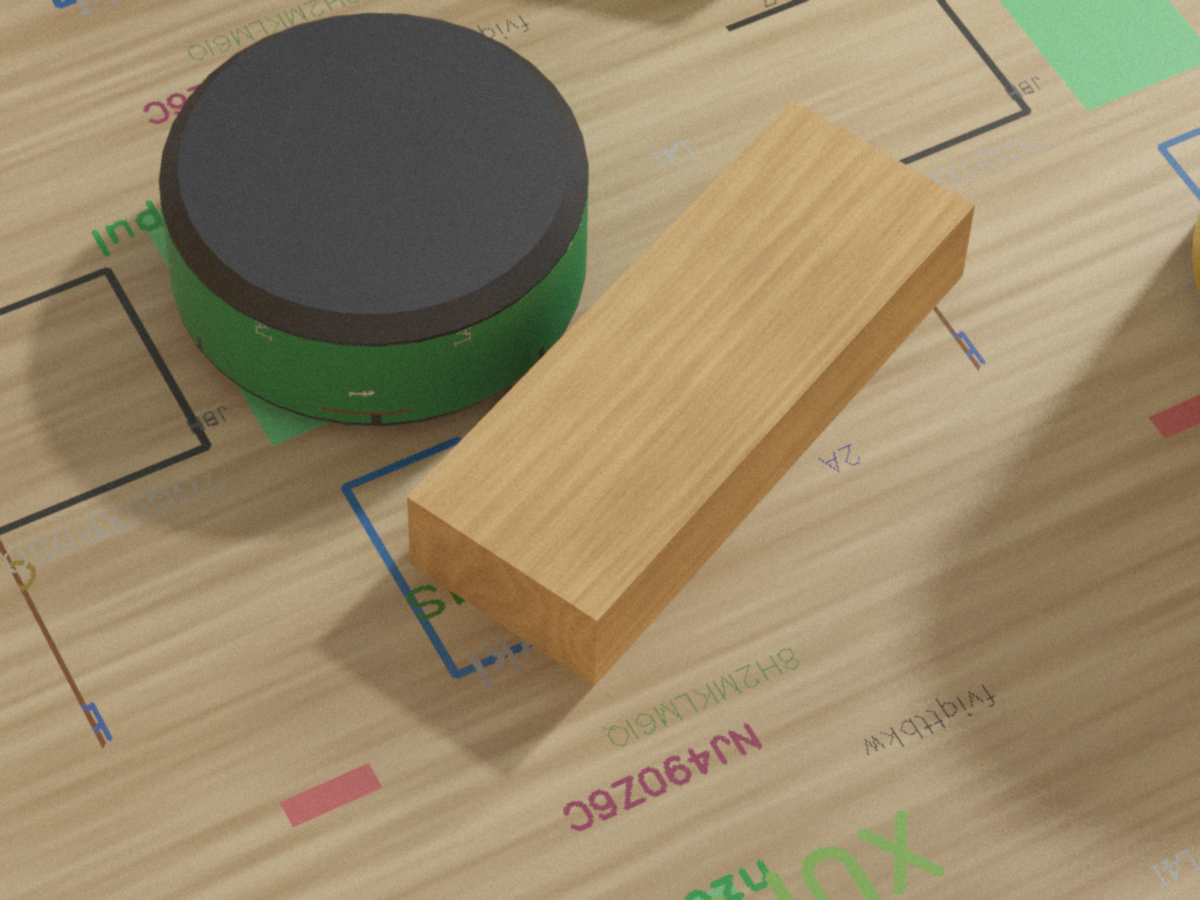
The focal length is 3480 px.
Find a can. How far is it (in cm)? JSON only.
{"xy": [375, 217], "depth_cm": 67.6}
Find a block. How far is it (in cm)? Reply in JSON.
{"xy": [688, 390], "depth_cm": 66.8}
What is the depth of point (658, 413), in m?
0.665
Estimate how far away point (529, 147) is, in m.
0.687
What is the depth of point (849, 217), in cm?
69.4
